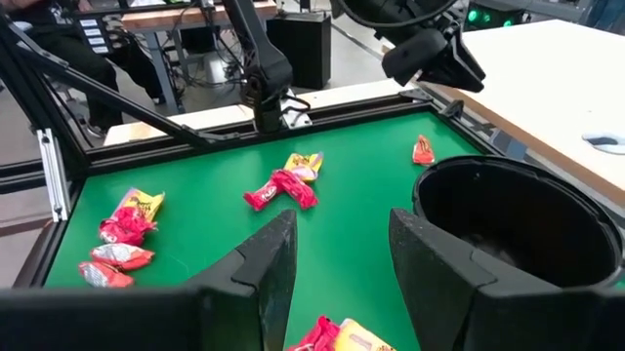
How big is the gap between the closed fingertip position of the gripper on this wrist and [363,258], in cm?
33.2

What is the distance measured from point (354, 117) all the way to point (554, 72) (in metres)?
0.56

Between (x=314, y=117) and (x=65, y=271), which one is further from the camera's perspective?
(x=314, y=117)

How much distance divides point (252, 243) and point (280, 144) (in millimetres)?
568

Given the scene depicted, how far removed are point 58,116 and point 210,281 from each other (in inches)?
23.96

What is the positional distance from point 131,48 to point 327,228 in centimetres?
190.4

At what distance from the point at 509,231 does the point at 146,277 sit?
0.47 metres

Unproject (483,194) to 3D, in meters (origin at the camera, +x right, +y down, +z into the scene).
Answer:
(0.211, 0.026, 0.386)

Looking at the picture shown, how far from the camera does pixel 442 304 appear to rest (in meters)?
0.07

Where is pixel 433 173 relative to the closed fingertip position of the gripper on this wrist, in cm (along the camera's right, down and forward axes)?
(12.6, -1.9, 24.6)

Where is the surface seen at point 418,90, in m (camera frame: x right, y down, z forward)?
(0.261, -0.203, 0.769)

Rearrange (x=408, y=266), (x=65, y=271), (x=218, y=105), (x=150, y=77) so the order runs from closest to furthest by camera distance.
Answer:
1. (x=408, y=266)
2. (x=65, y=271)
3. (x=150, y=77)
4. (x=218, y=105)

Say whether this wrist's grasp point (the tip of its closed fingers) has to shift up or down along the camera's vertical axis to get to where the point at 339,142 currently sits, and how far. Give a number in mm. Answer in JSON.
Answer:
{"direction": "up", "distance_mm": 80}

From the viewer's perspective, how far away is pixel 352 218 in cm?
47.8

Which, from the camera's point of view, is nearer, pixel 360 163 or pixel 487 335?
pixel 487 335

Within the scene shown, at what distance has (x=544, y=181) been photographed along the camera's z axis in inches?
13.46

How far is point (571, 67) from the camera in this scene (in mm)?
820

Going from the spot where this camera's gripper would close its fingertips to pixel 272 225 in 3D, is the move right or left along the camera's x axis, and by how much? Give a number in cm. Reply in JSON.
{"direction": "left", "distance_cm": 2.2}

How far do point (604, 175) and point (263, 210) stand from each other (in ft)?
1.77

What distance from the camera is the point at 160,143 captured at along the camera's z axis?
631mm

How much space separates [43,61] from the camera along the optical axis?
46.4 centimetres

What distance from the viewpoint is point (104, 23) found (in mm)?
1662

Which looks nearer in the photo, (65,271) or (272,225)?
(272,225)

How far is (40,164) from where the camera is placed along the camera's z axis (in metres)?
0.58

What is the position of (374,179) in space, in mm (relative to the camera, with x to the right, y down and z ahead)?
(109, 11, 547)

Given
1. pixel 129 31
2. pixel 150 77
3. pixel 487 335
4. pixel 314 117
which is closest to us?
pixel 487 335

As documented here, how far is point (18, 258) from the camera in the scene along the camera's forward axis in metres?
0.44
